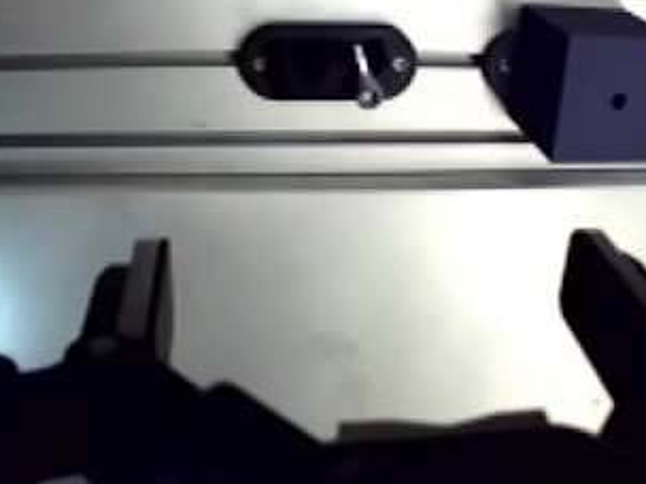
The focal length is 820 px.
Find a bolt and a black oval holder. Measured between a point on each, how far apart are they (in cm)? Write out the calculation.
Bolt: pixel (368, 96), depth: about 43.5 cm
Black oval holder: pixel (287, 64), depth: about 45.7 cm
Gap in the image plane: about 4.6 cm
Depth gap = 45.7 - 43.5 = 2.2 cm
Straight-line distance = sqrt(gap in the image plane^2 + depth gap^2) = sqrt(4.6^2 + 2.2^2) = 5.1 cm
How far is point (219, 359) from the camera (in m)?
0.553
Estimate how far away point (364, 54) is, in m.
0.463
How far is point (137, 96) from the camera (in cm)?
48.3
